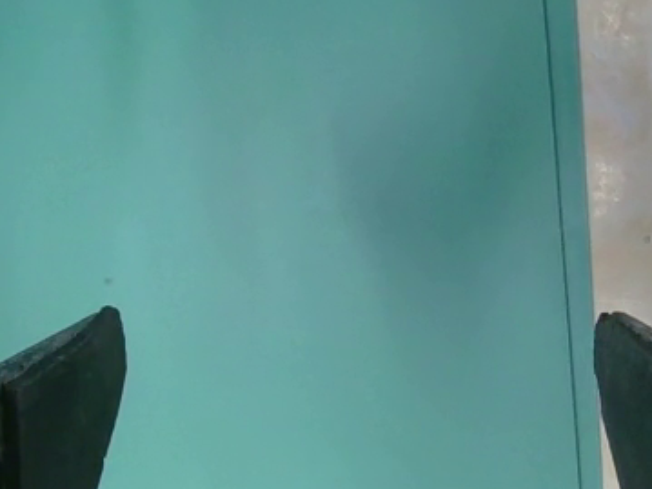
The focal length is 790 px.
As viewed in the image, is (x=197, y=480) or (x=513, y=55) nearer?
(x=513, y=55)

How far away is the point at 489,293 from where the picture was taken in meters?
0.20

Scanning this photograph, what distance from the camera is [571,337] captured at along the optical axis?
19.1cm

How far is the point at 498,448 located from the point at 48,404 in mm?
131

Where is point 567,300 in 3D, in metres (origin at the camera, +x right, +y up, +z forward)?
(0.059, -0.014, 0.189)

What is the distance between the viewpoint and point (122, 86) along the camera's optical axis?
0.24m

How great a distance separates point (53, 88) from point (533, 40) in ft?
0.51

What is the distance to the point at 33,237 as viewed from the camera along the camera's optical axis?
28.0cm

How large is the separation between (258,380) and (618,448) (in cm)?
13.3

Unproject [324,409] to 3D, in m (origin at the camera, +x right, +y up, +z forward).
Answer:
(0.000, -0.049, 0.235)

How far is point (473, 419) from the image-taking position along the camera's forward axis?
0.693 feet

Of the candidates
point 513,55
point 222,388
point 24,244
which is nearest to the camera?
point 513,55

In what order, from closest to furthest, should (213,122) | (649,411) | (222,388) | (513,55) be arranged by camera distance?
(649,411) → (513,55) → (213,122) → (222,388)

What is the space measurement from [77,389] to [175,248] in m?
0.12

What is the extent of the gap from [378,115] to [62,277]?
137mm

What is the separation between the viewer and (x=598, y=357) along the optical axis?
0.470ft

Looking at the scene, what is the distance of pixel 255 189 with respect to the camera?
22.6cm

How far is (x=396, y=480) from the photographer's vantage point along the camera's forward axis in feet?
0.75

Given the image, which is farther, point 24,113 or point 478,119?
point 24,113

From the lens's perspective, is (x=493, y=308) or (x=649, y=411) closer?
(x=649, y=411)

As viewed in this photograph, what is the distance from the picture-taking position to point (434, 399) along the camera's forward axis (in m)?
0.21

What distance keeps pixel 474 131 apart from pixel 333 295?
0.208 feet

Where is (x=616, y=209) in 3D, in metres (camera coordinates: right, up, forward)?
(0.067, 0.008, 0.178)
